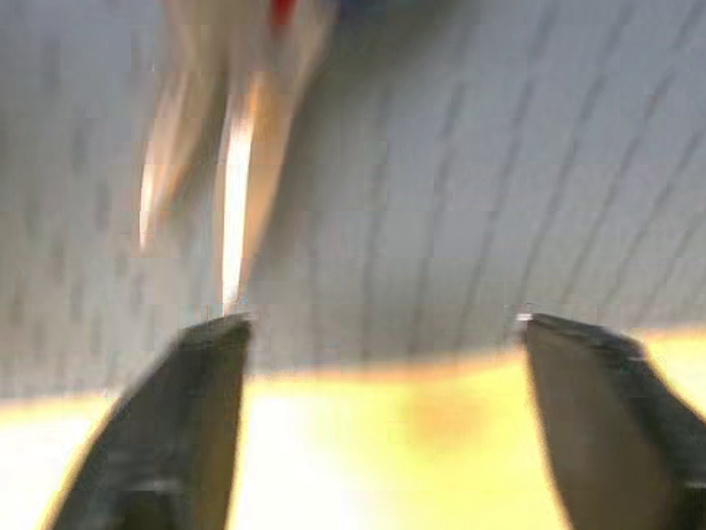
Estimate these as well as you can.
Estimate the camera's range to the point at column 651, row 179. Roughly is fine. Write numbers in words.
twenty-two centimetres
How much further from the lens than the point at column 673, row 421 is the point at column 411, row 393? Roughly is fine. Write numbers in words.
twenty centimetres
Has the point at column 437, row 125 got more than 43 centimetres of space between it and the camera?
nope
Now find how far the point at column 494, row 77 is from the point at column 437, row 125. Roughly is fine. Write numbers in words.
two centimetres
